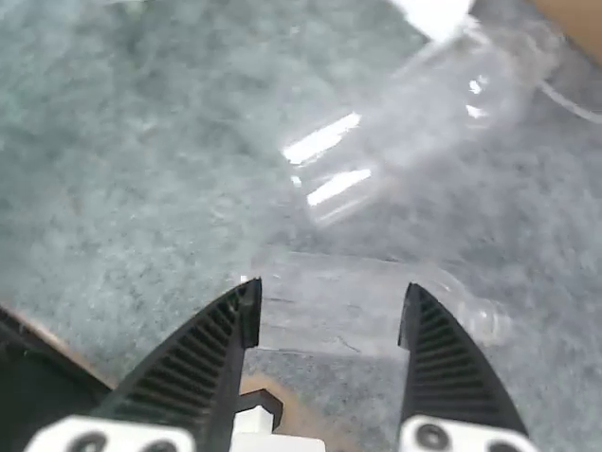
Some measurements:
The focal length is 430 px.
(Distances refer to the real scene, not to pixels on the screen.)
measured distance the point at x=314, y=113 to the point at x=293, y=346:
0.111 m
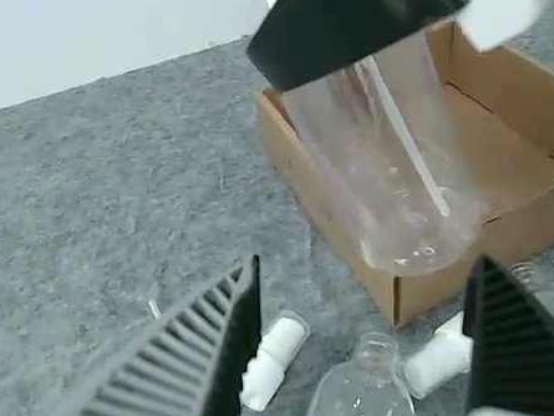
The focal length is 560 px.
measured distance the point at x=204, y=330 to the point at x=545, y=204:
0.194 m
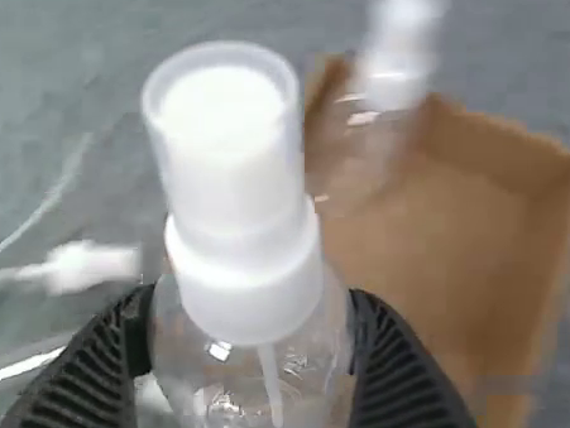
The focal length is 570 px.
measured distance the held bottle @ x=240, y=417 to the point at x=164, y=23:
0.338 m
